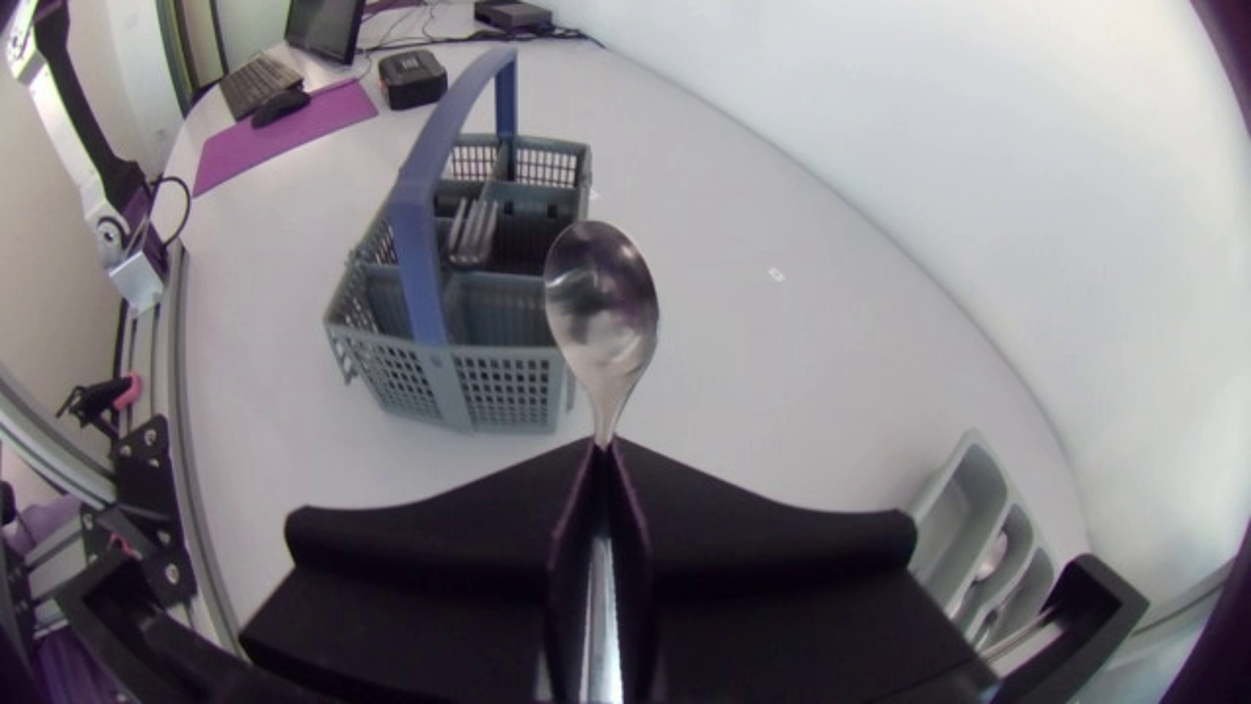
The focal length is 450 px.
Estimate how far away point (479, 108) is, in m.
0.630
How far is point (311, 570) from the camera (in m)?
0.038
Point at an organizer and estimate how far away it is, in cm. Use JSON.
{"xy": [436, 319], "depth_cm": 21.1}
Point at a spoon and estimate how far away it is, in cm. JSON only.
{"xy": [601, 306], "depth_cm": 9.7}
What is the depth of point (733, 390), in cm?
37.4
